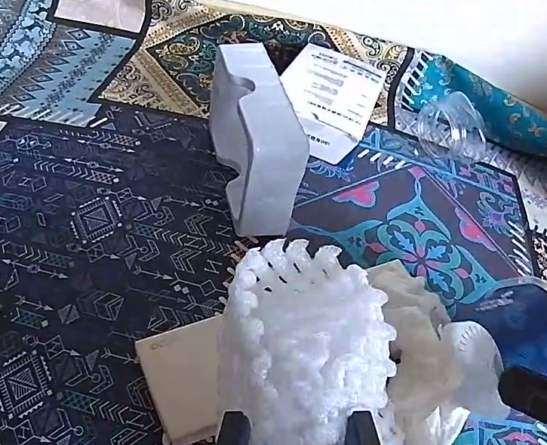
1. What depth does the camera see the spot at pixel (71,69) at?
34.4 centimetres
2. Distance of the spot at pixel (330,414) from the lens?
11.1 centimetres
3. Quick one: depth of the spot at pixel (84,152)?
28.4 centimetres
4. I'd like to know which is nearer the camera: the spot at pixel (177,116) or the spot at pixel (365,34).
the spot at pixel (177,116)
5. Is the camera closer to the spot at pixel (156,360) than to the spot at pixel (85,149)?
yes
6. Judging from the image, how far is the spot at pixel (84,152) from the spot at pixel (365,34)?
24.9 centimetres
